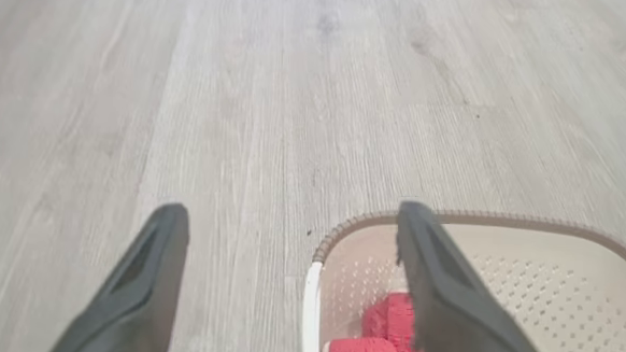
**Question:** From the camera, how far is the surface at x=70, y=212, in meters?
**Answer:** 0.654 m

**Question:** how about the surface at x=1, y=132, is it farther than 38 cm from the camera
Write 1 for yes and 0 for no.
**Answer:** 1

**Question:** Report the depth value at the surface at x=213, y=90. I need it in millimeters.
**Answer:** 826 mm

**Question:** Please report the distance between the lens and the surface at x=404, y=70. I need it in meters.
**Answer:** 0.895 m

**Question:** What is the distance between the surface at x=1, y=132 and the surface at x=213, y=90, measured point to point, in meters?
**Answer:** 0.309 m

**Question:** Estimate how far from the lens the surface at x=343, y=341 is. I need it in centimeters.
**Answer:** 48.5 cm

